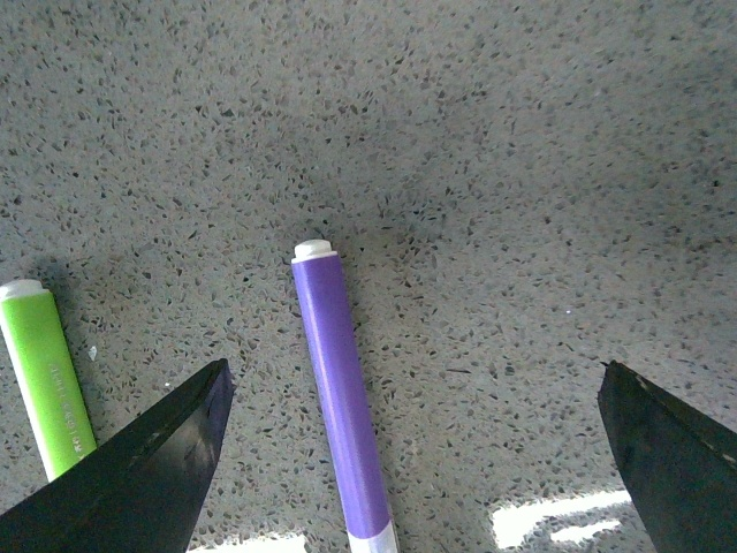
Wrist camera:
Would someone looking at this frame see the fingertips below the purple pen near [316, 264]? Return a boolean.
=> true
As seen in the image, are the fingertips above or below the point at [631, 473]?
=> above
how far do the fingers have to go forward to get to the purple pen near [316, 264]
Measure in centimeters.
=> 5.0
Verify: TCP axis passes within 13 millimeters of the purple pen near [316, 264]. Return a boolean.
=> false
